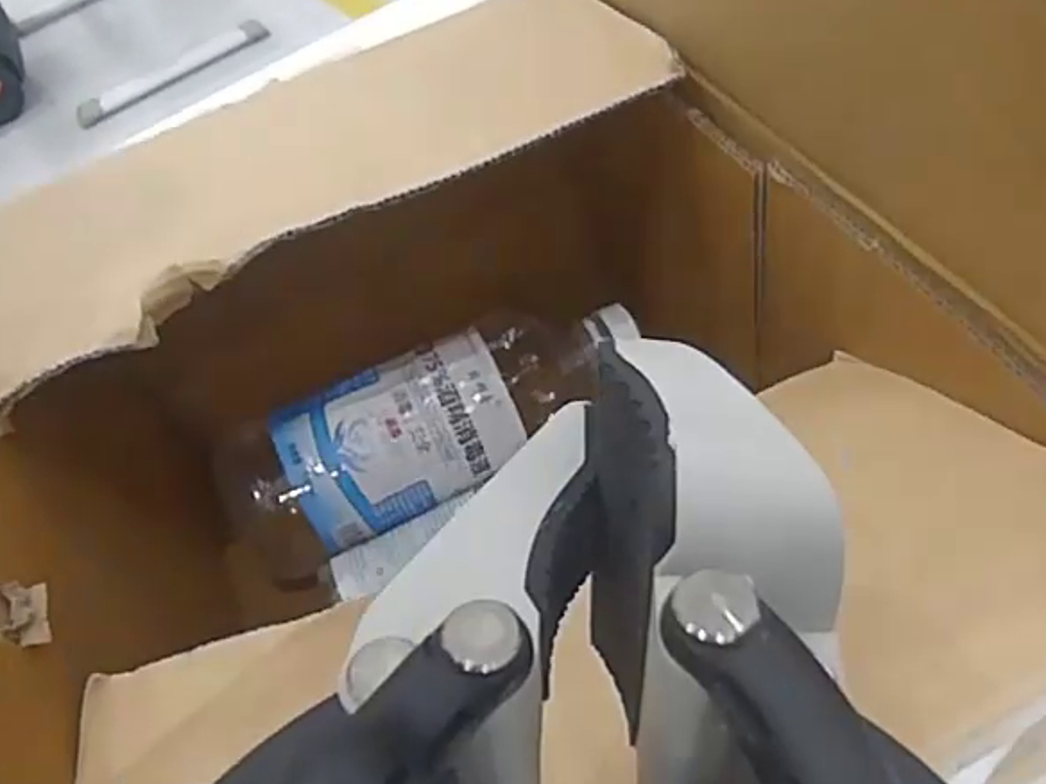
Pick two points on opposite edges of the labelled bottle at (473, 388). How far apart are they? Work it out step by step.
Real size ≈ 17.8 cm
Edge pixels: (235, 528), (614, 306)
Apparent size = √((614 - 235)² + (528 - 306)²) = 439 px
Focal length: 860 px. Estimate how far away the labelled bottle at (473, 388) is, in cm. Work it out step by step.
Depth = focal length · real size / apparent size = 860 · 17.8 / 439 = 34.9 cm
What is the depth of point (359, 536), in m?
0.341
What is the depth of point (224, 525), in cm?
37.5
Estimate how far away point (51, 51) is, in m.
2.150
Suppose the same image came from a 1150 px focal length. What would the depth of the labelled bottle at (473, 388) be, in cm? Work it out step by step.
Depth = focal length · real size / apparent size = 1150 · 17.8 / 439 = 46.6 cm
